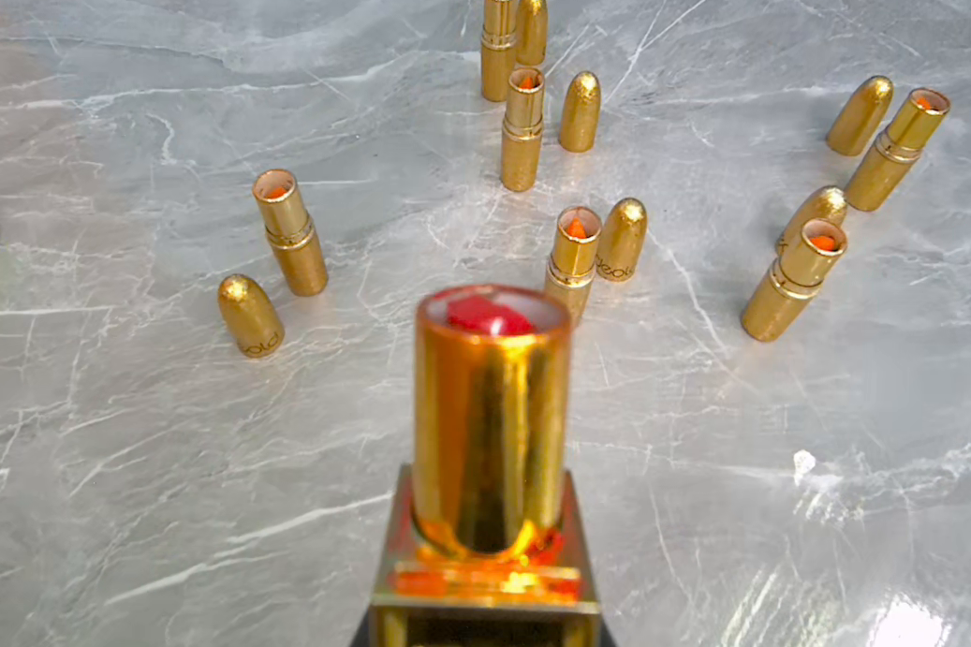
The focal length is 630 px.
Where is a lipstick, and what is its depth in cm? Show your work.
Pixel: (492, 432)
Opposite edges: (380, 560), (588, 560)
Size in pixels = 588 − 380 = 208 px
Real size ≈ 2.3 cm
Depth = focal length × real size ÷ size in pixels = 630 × 2.3 ÷ 208 = 7.0 cm
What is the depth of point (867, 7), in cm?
41.1
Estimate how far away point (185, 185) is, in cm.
31.5
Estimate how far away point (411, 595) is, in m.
0.07
